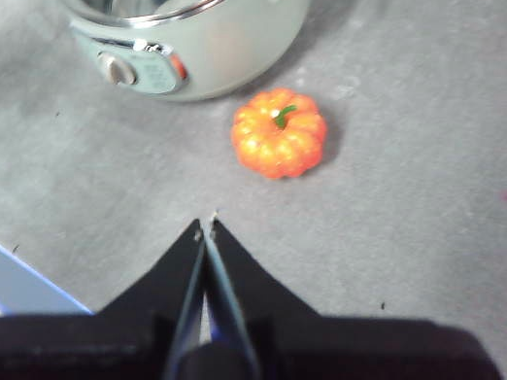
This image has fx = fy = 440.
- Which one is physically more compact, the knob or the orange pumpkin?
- The knob.
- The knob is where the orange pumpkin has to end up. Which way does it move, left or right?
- Left.
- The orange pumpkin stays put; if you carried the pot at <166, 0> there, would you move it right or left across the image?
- Right.
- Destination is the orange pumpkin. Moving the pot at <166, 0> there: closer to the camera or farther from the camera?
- Closer.
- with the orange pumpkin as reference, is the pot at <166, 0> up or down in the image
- Up.
